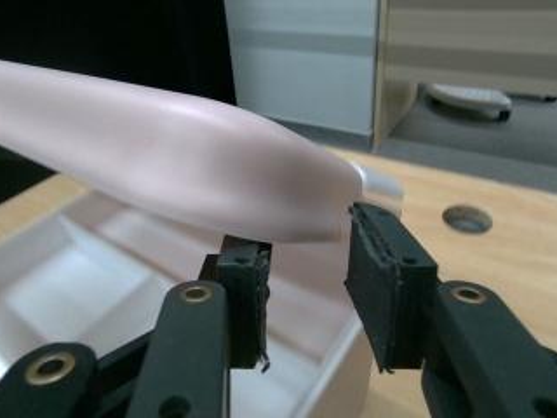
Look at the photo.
### Which of these two is further from the camera: the point at <183, 23>, the point at <103, 148>?
The point at <183, 23> is further away.

### Which of these two is further from the camera: the point at <359, 56>, the point at <340, 140>?
The point at <340, 140> is further away.

### Which of these two is further from the camera: the point at <289, 56>, the point at <63, 49>?
The point at <289, 56> is further away.

### How far off is the point at <456, 126> from whoever took this picture? Answer in centimetres. A rough figure will do.
Estimated at 175 cm.

